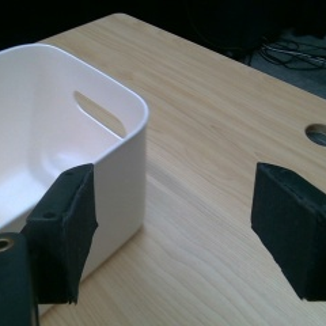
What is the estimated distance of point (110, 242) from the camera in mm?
267

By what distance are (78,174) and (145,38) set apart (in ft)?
1.954

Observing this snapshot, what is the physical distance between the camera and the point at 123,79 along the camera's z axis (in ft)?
1.689

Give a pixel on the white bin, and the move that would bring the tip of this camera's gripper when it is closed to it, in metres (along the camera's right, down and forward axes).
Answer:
(129, 163), offset (-0.028, -0.006, 0.100)

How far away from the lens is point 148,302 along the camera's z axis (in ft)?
0.880

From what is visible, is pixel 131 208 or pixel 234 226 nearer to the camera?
pixel 131 208

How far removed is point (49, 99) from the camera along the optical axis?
0.319 metres

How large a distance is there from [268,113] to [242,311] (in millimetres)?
294

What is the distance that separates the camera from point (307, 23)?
203.2 centimetres

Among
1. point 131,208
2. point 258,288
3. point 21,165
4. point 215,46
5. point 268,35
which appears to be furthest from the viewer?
point 268,35

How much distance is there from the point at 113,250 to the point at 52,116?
0.166 meters

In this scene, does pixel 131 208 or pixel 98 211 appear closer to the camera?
pixel 98 211

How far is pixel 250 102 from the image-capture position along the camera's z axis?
473 mm

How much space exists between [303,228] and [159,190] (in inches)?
11.07

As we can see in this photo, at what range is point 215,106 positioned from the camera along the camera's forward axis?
0.466 metres

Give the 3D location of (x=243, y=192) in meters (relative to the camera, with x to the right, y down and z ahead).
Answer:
(0.095, 0.035, 0.354)

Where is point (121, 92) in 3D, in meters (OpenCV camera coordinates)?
(-0.034, -0.057, 0.240)

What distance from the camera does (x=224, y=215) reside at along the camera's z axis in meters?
0.332
